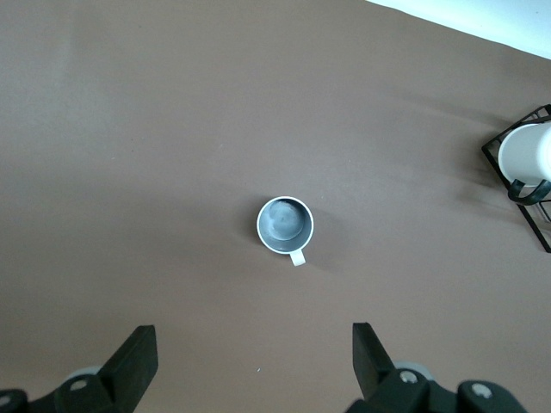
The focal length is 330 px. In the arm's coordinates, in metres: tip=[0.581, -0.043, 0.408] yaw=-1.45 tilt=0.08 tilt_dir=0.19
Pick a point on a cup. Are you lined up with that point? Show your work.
Cup: at (286, 219)
Where the gripper would land: (270, 234)
Offset right in the picture ~ 0.027 m
Offset up in the picture ~ 0.024 m
Picture right, in the arm's axes = (cos(yaw), sin(yaw)) = (cos(-1.45), sin(-1.45)) = (0.121, -0.993)
Picture up, in the arm's axes = (-sin(yaw), cos(yaw)) = (0.993, 0.121)
Move = offset right * picture right + offset up * picture up = 0.027 * (0.121, -0.993) + 0.024 * (0.993, 0.121) = (0.027, -0.024) m
New position = tip + move = (0.581, -0.043) + (0.027, -0.024) = (0.608, -0.067) m
Length of the move = sqrt(0.027**2 + (-0.024)**2) = 0.036 m
Lined up (within 0.02 m)? 0.036 >= 0.02, so no
